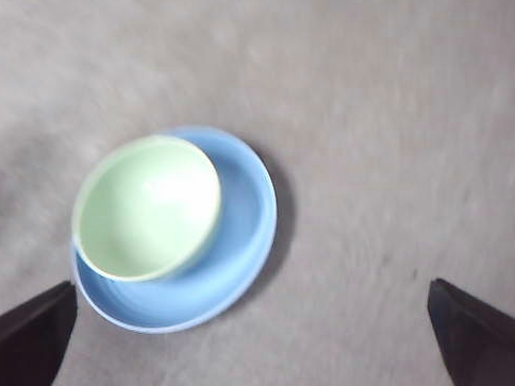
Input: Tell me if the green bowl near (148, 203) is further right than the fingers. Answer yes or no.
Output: no
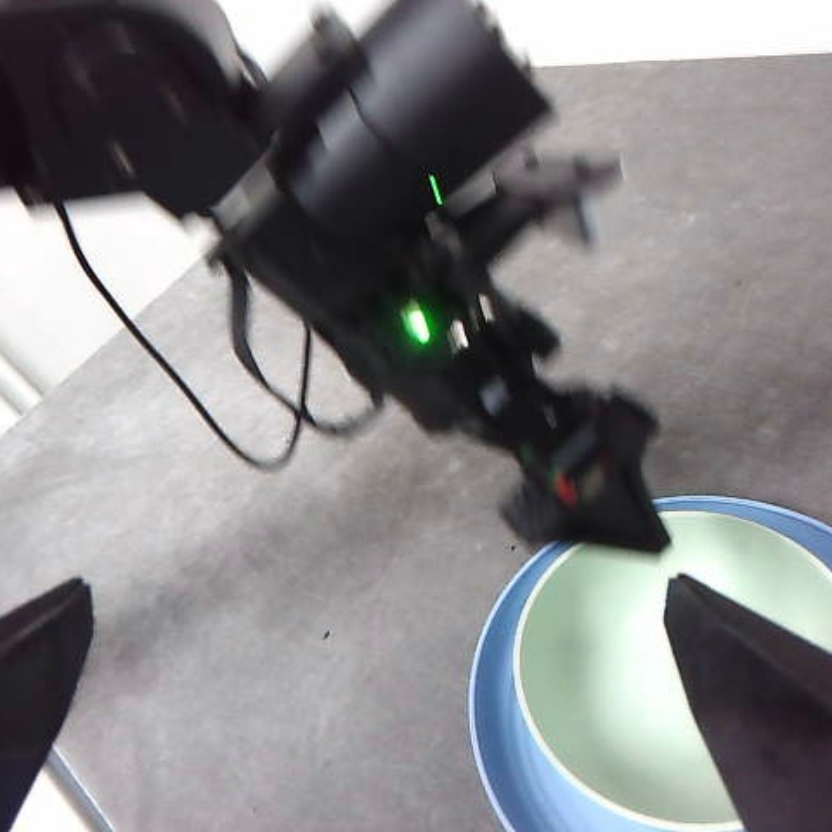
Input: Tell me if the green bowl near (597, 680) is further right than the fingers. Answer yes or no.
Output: yes
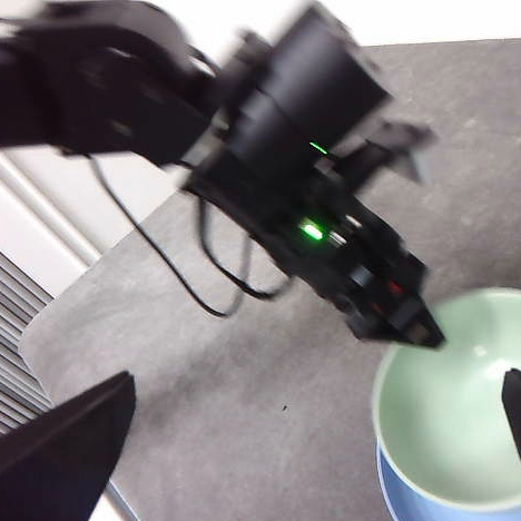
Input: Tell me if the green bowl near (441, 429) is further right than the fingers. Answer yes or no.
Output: yes
